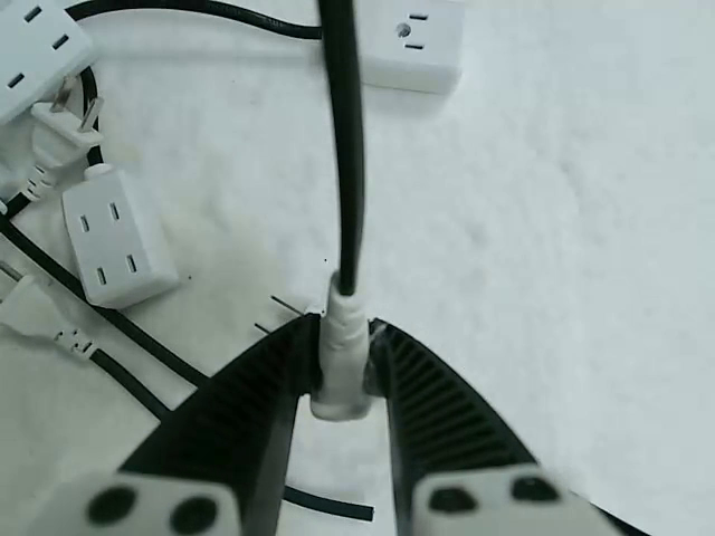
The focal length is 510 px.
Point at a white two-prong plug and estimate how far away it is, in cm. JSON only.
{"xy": [337, 374], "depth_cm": 12.4}
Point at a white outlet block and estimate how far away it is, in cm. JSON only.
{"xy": [113, 239], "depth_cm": 19.0}
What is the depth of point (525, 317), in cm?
19.9
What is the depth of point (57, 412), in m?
0.203
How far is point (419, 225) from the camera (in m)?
0.205
